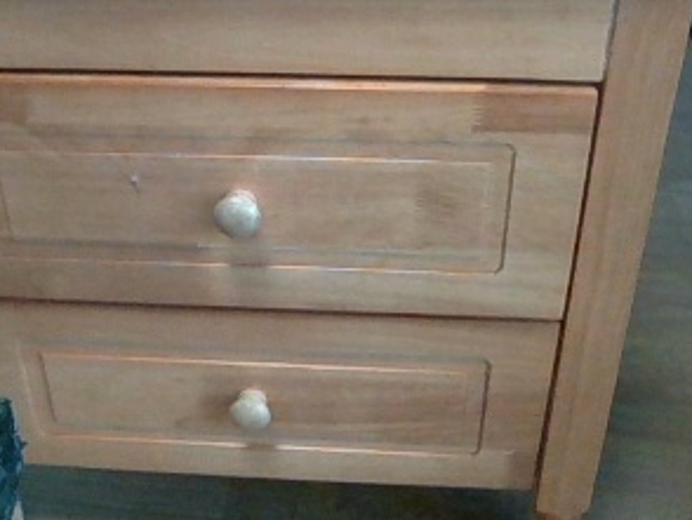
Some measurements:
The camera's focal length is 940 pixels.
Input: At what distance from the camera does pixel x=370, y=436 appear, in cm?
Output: 61.6 cm.
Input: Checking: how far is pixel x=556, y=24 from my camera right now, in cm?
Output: 44.8 cm.
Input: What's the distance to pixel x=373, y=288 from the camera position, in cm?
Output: 54.2 cm.
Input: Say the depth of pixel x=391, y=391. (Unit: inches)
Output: 23.3 in.
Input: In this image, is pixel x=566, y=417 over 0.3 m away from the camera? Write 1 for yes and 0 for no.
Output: 1
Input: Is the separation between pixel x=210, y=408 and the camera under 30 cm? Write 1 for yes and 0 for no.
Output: 0
